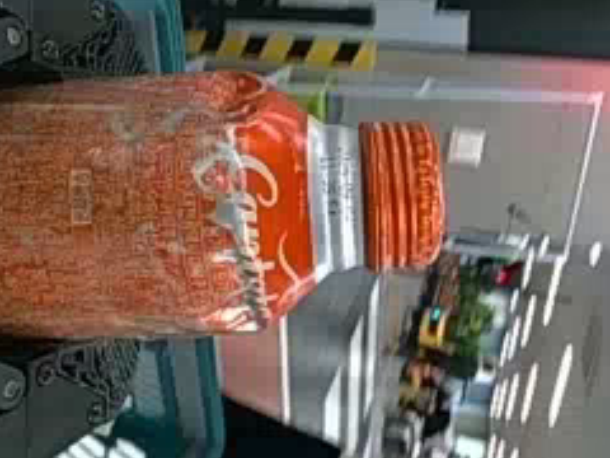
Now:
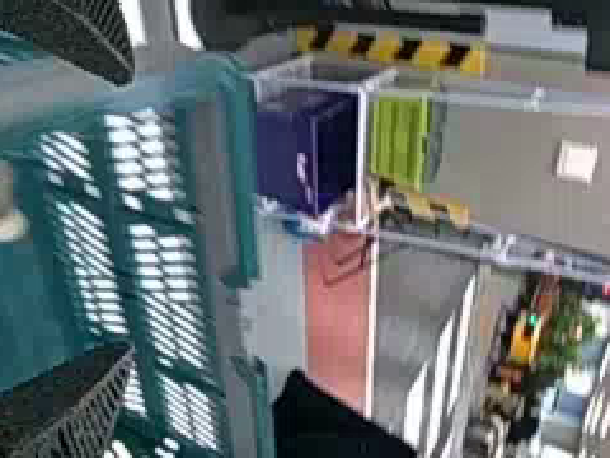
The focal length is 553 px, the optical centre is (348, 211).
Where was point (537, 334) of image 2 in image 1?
[442, 328]
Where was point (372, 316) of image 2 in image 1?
[283, 331]
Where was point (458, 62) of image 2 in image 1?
[350, 59]
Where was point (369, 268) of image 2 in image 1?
hidden
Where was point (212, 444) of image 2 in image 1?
[158, 409]
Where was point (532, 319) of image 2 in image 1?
[436, 314]
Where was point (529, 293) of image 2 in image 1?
[431, 292]
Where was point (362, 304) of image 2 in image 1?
hidden
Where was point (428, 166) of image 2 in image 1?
hidden
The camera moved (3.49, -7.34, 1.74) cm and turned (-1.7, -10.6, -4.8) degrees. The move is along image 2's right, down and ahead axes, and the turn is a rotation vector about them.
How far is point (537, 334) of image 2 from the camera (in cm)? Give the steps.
Same point in image 1: (442, 328)
Lens distortion: small
With the camera's turn undone = (442, 328) rotated by (1.7, 10.6, 4.8) degrees = (541, 328)
Shift in y = 328 - 334 = -6 px, too small to triangulate
Depth by eye ≈ 792.6 cm
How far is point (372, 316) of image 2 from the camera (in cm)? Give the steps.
Same point in image 1: (283, 331)
Lens distortion: small
With the camera's turn undone = (283, 331) rotated by (1.7, 10.6, 4.8) degrees = (377, 312)
Shift in x = 377 - 372 = 5 px, too small to triangulate
Depth by eye ≈ 407.8 cm
